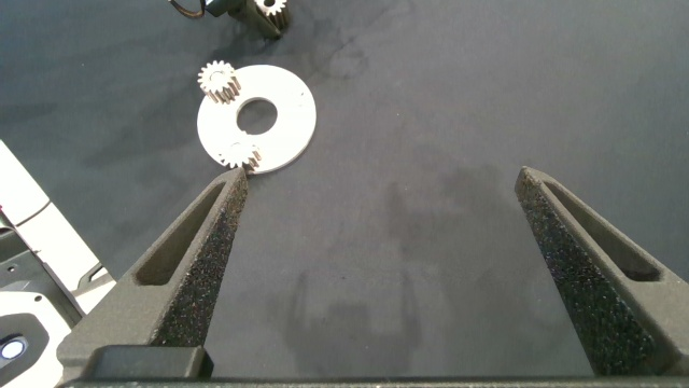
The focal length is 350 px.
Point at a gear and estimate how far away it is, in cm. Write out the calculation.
Location: (219, 82)
Endpoints: (211, 64), (227, 103)
Apparent size = √((227 − 211)² + (103 − 64)²) = 42 px
Physical size ≈ 4.5 cm
Depth = focal length × physical size ÷ apparent size = 350 × 4.5 ÷ 42 = 37.5 cm
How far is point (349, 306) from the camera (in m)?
0.354
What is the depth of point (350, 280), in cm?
36.1
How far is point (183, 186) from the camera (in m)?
0.393
